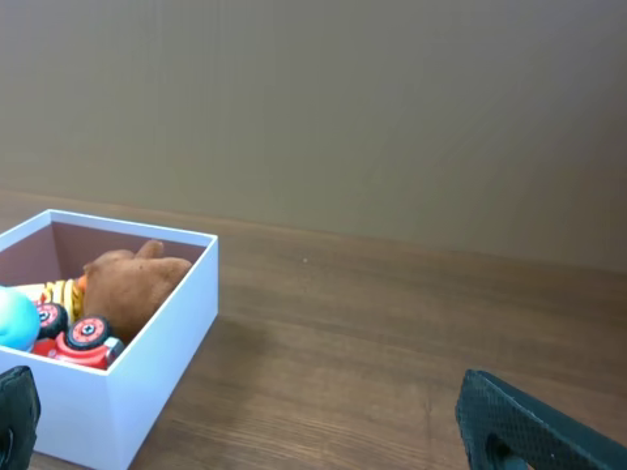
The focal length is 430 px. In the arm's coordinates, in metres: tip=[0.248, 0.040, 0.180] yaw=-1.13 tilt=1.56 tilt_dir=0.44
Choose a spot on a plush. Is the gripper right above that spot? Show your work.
Plush: pixel (129, 281)
Going straight down, the gripper lands: below the picture
Offset right in the picture: about -0.096 m
Offset up in the picture: about 0.229 m
Picture right, in the arm's axes = (cos(yaw), sin(yaw)) = (cos(-1.13), sin(-1.13)) = (0.427, -0.904)
Picture up, in the arm's axes = (-sin(yaw), cos(yaw)) = (0.904, 0.427)
Move = offset right * picture right + offset up * picture up = -0.096 * (0.427, -0.904) + 0.229 * (0.904, 0.427) = (0.166, 0.185) m
Goal = tip + move = (0.248, 0.040) + (0.166, 0.185) = (0.414, 0.225) m
Length of the move = sqrt(0.166^2 + 0.185^2) = 0.249 m
Lined up (within 0.02 m)? 0.249 >= 0.02, so no
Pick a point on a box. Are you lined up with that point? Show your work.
Box: pixel (101, 404)
Going straight down, the gripper lands: below the picture
Offset right in the picture: about -0.083 m
Offset up in the picture: about 0.109 m
Picture right, in the arm's axes = (cos(yaw), sin(yaw)) = (cos(-1.13), sin(-1.13)) = (0.427, -0.904)
Picture up, in the arm's axes = (-sin(yaw), cos(yaw)) = (0.904, 0.427)
Move = offset right * picture right + offset up * picture up = -0.083 * (0.427, -0.904) + 0.109 * (0.904, 0.427) = (0.063, 0.122) m
Goal = tip + move = (0.248, 0.040) + (0.063, 0.122) = (0.311, 0.162) m
Length of the move = sqrt(0.063^2 + 0.122^2) = 0.137 m
Lined up (within 0.02 m)? 0.137 >= 0.02, so no
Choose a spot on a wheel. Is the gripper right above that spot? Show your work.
Wheel: pixel (89, 333)
Going straight down, the gripper lands: below the picture
Offset right in the picture: about -0.114 m
Offset up in the picture: about 0.176 m
Picture right, in the arm's axes = (cos(yaw), sin(yaw)) = (cos(-1.13), sin(-1.13)) = (0.427, -0.904)
Picture up, in the arm's axes = (-sin(yaw), cos(yaw)) = (0.904, 0.427)
Move = offset right * picture right + offset up * picture up = -0.114 * (0.427, -0.904) + 0.176 * (0.904, 0.427) = (0.110, 0.178) m
Goal = tip + move = (0.248, 0.040) + (0.110, 0.178) = (0.358, 0.218) m
Length of the move = sqrt(0.110^2 + 0.178^2) = 0.209 m
Lined up (within 0.02 m)? 0.209 >= 0.02, so no
